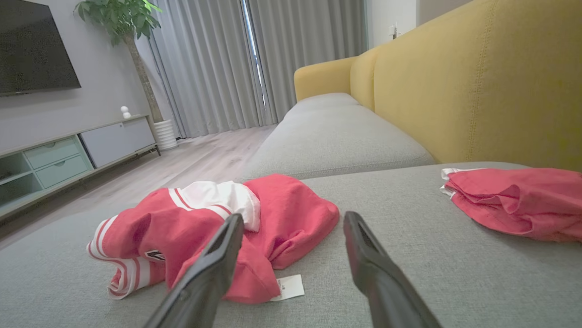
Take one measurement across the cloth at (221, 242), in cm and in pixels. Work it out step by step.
Physical span ≈ 25.7 cm
Edges: (90, 255), (329, 232)
Span in the image = sqrt((329 - 90)^2 + (255 - 232)^2) = 240 px
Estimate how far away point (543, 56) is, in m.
0.451
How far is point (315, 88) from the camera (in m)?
2.676
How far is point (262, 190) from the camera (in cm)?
32.0
